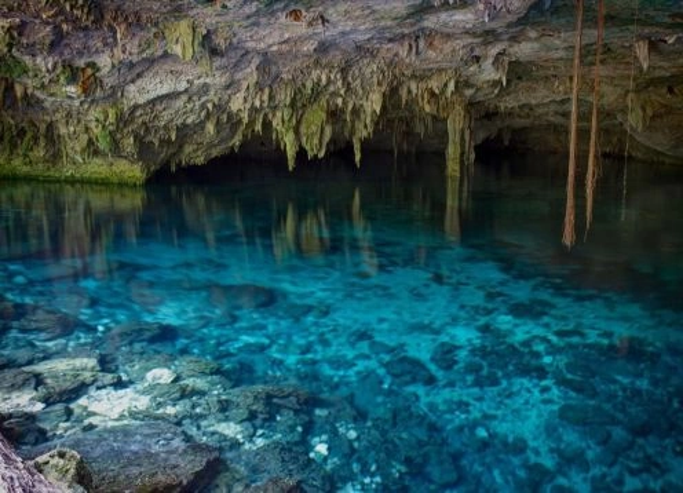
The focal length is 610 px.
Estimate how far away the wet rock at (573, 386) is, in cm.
541.8
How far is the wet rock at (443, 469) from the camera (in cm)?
422.3
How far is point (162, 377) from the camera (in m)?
5.480
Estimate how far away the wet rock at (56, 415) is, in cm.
469.5
